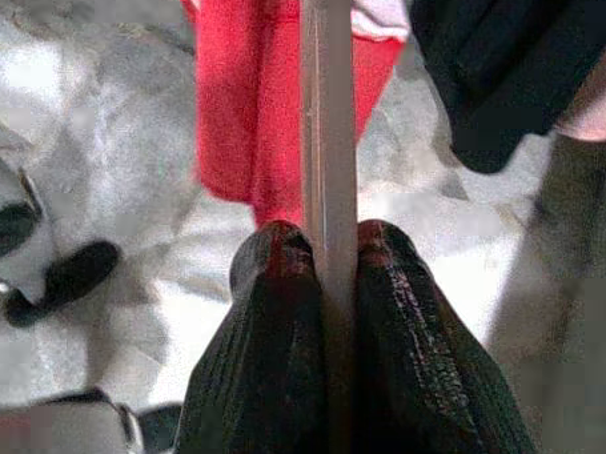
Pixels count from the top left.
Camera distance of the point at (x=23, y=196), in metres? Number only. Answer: 0.565
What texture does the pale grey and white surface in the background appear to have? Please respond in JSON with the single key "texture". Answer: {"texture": "wrinkled"}
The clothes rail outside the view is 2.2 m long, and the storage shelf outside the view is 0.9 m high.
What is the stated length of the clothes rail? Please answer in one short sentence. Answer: The stated length of the clothes rail is 2.2 m.
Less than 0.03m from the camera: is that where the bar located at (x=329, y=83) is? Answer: No
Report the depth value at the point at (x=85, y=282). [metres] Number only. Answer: 0.822
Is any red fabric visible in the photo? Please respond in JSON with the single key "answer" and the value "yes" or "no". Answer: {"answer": "yes"}
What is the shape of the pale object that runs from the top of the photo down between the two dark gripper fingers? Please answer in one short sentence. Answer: It is long, straight and narrow.
